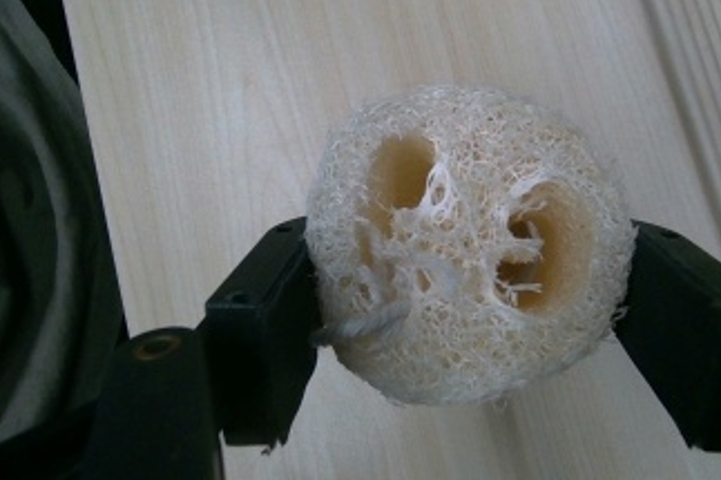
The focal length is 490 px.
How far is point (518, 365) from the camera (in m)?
0.073
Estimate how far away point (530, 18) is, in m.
0.185
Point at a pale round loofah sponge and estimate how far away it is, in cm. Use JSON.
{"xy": [472, 233], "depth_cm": 7.4}
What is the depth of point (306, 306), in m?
0.081
